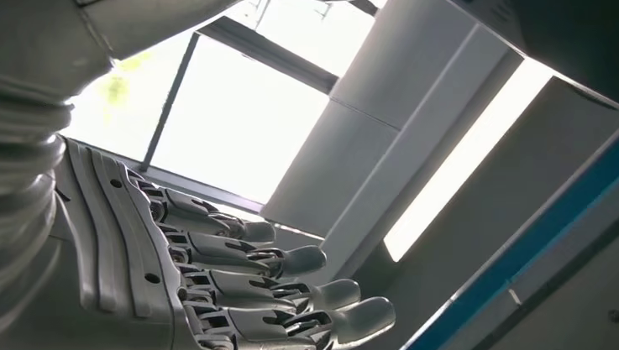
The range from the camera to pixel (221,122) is 2.3 metres.
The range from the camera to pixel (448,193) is 1.6 metres.
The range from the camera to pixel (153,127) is 2.2 metres.
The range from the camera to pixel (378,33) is 2.0 metres.
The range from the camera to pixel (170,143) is 2.3 metres.
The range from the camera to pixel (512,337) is 1.6 metres.
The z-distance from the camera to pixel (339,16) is 2.1 metres.
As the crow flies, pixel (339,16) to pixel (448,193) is 1.2 metres.
